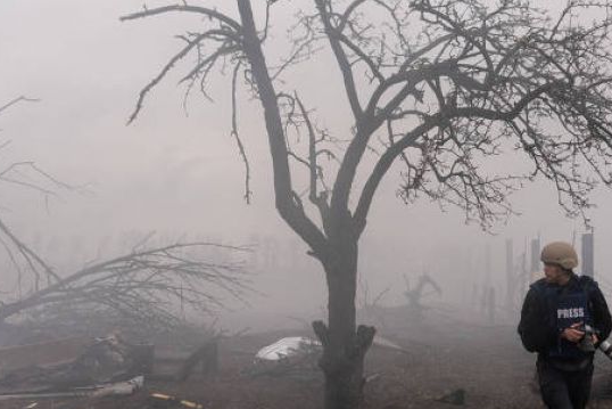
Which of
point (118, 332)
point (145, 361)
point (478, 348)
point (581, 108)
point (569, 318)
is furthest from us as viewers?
point (478, 348)

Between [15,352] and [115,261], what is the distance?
345 centimetres

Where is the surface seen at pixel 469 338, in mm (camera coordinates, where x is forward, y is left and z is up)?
(25120, -5063, -4154)

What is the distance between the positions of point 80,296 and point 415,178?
11336 mm

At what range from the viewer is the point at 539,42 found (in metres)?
9.49

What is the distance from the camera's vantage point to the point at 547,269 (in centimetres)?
652

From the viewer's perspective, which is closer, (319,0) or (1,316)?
(319,0)

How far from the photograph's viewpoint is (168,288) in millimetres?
17136

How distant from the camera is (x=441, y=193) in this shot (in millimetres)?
10282

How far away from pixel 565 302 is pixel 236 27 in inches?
246

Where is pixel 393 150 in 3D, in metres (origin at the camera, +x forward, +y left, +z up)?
(10.05, -1.07, 0.65)

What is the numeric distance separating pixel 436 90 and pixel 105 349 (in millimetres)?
8453

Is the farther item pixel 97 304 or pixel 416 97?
pixel 97 304

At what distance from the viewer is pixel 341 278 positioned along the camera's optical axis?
10279 millimetres

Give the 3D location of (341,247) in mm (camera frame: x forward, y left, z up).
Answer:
(10336, -458, -546)

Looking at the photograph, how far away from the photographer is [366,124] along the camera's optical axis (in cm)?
1063

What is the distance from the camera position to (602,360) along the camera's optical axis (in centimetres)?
1710

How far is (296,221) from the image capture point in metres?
10.3

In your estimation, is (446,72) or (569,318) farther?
(446,72)

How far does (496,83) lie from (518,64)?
1.70ft

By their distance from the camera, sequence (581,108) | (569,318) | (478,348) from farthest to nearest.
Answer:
(478,348) > (581,108) > (569,318)

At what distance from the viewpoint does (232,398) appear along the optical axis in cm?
1281

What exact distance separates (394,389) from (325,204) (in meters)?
4.55
